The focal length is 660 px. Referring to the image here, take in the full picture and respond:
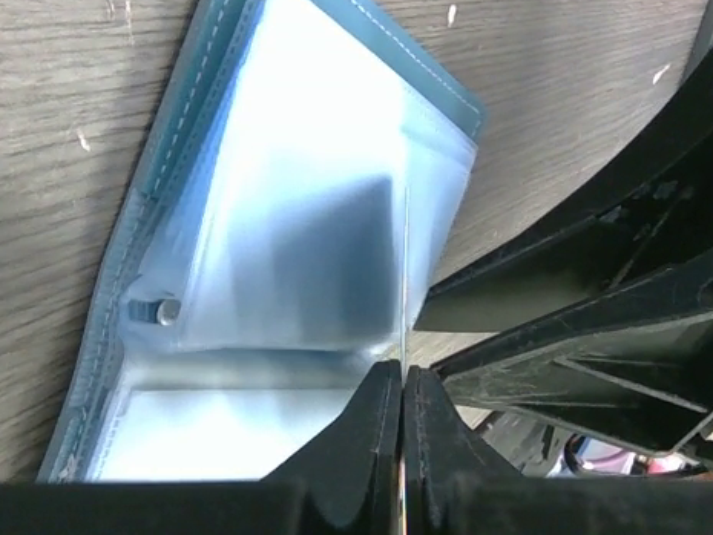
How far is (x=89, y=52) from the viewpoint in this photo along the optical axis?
0.113 meters

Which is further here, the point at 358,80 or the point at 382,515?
the point at 358,80

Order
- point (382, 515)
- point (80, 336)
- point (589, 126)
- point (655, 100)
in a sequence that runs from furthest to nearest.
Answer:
1. point (655, 100)
2. point (589, 126)
3. point (80, 336)
4. point (382, 515)

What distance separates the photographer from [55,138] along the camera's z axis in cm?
11.3

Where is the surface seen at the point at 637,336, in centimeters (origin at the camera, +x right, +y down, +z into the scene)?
(7.7, 1.9, 17.6)

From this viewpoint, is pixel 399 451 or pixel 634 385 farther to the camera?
pixel 634 385

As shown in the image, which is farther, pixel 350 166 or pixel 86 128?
pixel 350 166

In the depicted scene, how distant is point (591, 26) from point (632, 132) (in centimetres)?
11.1

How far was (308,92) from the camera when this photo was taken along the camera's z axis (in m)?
0.136

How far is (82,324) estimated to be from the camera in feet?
0.420

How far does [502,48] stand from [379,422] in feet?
0.510

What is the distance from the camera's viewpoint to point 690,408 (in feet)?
0.614

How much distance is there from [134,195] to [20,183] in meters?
0.020

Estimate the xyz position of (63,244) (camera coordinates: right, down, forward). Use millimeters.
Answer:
(-51, -4, 120)

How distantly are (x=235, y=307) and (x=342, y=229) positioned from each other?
0.034 meters

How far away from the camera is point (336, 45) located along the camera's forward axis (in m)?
0.138

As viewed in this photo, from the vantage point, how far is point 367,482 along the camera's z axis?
3.20 inches

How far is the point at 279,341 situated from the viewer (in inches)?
6.11

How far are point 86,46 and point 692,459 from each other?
1.386ft

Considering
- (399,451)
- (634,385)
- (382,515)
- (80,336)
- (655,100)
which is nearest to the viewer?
(382,515)

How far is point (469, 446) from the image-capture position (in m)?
0.094

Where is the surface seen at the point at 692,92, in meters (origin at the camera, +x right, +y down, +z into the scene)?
(0.095, -0.050, 0.182)
